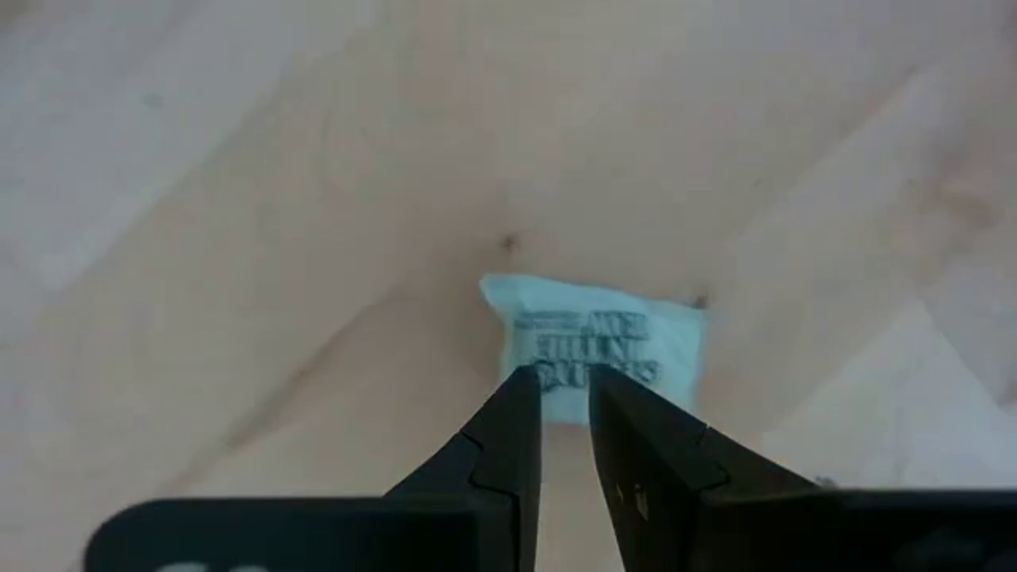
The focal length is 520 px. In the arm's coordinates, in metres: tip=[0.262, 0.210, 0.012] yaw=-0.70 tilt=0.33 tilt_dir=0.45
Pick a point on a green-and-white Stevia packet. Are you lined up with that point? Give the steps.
Green-and-white Stevia packet: at (577, 326)
Going straight down, the gripper lands at: (545, 367)
Error right in the image ≈ 0.008 m
Error up in the image ≈ 0.011 m
Image right, in the arm's axes = (cos(yaw), sin(yaw)) = (cos(-0.70), sin(-0.70)) = (0.765, -0.644)
Image up, in the arm's axes = (-sin(yaw), cos(yaw)) = (0.644, 0.765)
Move = error right × image right + error up × image up = 0.008 × (0.765, -0.644) + 0.011 × (0.644, 0.765) = (0.013, 0.003) m
New position = tip + move = (0.262, 0.210) + (0.013, 0.003) = (0.275, 0.213) m
Length of the move = √(0.013² + 0.003²) = 0.013 m
Lined up (within 0.02 m)? 0.013 < 0.02, so yes
